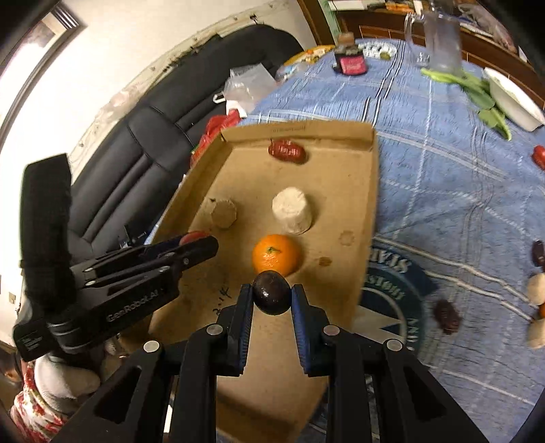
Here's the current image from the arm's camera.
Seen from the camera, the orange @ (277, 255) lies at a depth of 157 millimeters.
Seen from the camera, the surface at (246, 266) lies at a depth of 193 millimeters.
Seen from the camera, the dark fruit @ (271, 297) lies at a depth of 110 millimeters.
